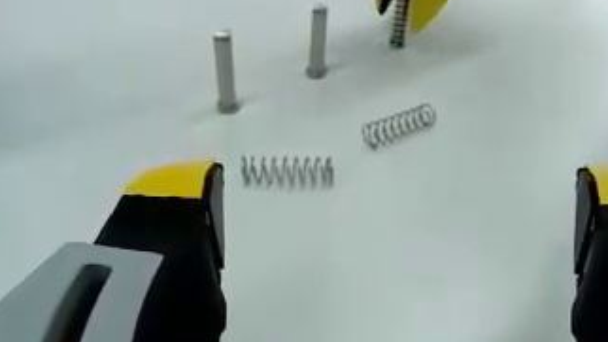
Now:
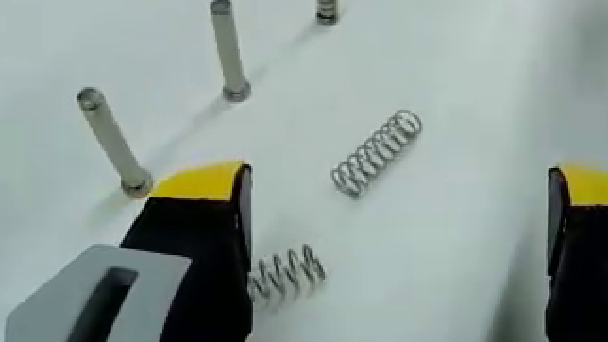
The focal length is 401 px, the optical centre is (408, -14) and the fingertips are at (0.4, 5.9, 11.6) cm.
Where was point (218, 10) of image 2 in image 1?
[316, 14]
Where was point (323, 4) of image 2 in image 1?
[396, 32]
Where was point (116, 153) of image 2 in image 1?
[223, 79]
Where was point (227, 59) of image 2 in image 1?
[315, 49]
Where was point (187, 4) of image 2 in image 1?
[293, 11]
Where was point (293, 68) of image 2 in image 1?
[361, 67]
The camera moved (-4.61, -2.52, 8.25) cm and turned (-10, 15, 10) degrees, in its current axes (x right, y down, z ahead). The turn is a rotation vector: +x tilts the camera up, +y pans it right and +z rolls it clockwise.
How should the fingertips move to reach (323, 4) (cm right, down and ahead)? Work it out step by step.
In image 1: (396, 32)
Lens distortion: small
Without the rotation = (396, 32) rotated by (10, -15, -10) degrees = (291, -27)
Disparity in x = 291 - 323 = -32 px
Pixels from centre = 291 - 408 = -117 px
Depth = (focal length × move right - pixels from centre × move ahead) / disparity = (401 × (-4.61) - (-117) × 8.25) / (-32) = (-1848.61 - (-965.25)) / (-32) = -883.36 / (-32) = 27.6 cm
Right of the camera = (x - centre x) × depth / focal length = (323 - 408) × 27.6 / 401 = -5.9 cm
Down from the camera = (y - centre y) × depth / focal length = (4 - (-14)) × 27.6 / 401 = 1.2 cm
Offset = (right, down, depth) - fingertips = (-5.9, 1.2, 27.6) - (0.4, 5.9, 11.6) = (-6.3, -4.7, 16.0) cm
If I closed now, would that point be between the fingertips? no
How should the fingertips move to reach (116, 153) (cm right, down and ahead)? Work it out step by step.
In image 1: (223, 79)
Lens distortion: too large to triangulate
Depth ≈ 12.3 cm
Right of the camera ≈ -12.2 cm
Down from the camera ≈ 7.0 cm
Offset = (right, down, depth) - fingertips = (-12.2, 7.0, 12.3) - (0.4, 5.9, 11.6) = (-12.6, 1.1, 0.7) cm
If I closed now, would that point be between the fingertips? no
